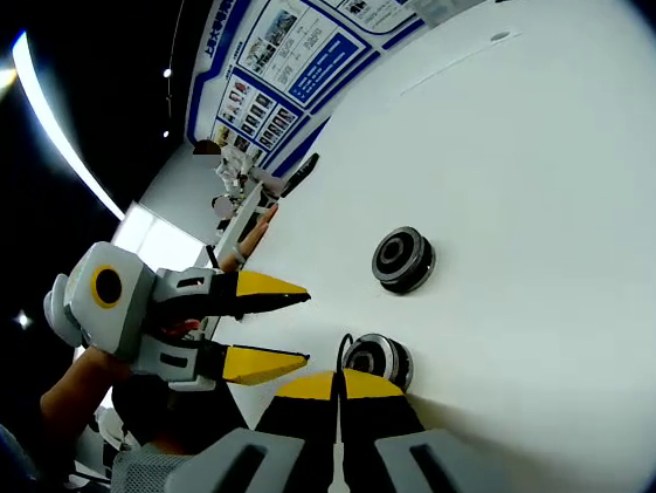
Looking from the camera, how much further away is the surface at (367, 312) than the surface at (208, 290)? 2.8 cm
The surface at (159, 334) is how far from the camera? 13.7 cm
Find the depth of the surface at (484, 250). 12.1 cm
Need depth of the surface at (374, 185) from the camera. 27.6 cm
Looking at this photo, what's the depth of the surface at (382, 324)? 15.6 cm
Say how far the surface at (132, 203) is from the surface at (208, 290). 465.2 cm
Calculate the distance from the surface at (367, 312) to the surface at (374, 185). 15.7 cm
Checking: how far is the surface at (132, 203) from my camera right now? 328.3 cm
